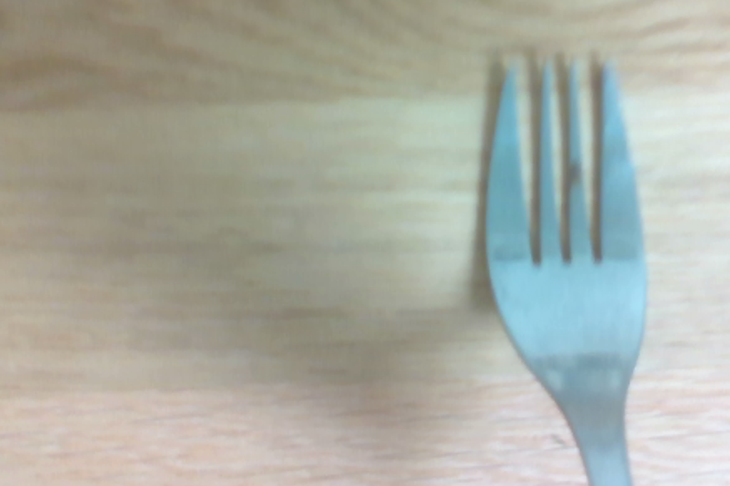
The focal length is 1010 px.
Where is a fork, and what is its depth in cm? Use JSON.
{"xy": [572, 306], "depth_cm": 18.0}
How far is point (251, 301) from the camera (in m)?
0.183
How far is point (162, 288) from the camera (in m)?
0.183
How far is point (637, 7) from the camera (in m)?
0.185
